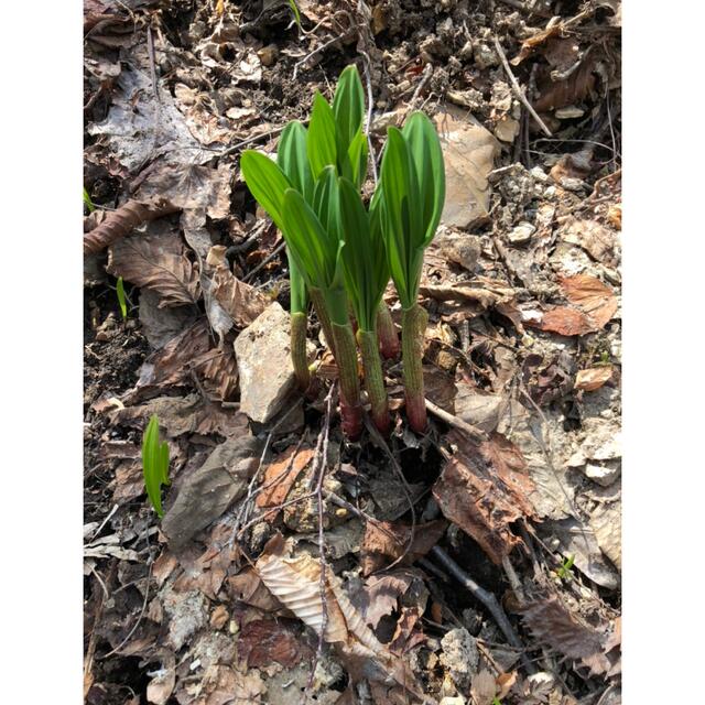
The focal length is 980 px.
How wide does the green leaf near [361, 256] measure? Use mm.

Approximately 17 mm

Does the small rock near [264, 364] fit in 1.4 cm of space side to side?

No

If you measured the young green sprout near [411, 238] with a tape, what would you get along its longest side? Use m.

Approximately 0.126 m

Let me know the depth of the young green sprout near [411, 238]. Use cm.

Approximately 39.0 cm

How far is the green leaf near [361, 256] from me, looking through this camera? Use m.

Approximately 0.402 m

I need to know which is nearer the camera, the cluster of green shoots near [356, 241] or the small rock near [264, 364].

The cluster of green shoots

